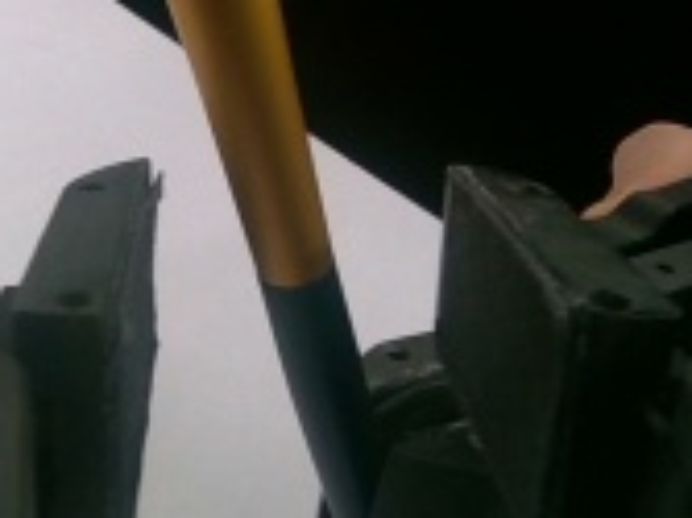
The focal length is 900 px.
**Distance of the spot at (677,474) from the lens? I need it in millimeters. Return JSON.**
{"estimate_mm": 79}

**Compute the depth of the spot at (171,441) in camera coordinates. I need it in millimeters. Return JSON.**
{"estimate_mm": 275}

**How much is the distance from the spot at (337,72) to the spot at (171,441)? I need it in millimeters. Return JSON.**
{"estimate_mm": 931}

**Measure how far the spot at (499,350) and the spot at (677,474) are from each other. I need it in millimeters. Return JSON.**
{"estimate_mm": 20}

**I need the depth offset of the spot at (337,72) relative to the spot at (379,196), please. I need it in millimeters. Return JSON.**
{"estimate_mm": 649}

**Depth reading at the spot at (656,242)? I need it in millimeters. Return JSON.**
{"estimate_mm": 166}

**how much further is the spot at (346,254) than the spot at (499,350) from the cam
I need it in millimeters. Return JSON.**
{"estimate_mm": 340}

